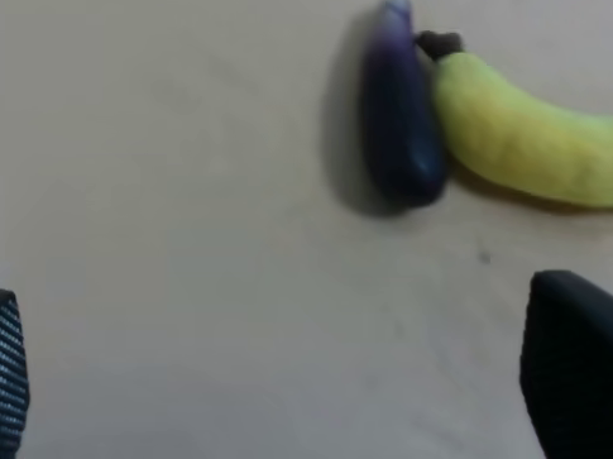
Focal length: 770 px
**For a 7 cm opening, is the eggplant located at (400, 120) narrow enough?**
yep

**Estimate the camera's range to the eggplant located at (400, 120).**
40.4 cm or so.

